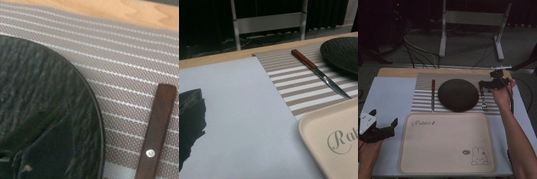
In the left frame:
depth to the handle at 151,146: 18.5cm
closer: point 54,127 or point 4,110: Point 54,127
point 39,110 camera distance: 21.3cm
point 135,169 vs point 105,104 closest: Point 135,169
depth of point 78,145: 18.7cm
distance between the handle at 151,146 and point 4,110: 11.5cm
measured depth of point 43,105: 21.3cm
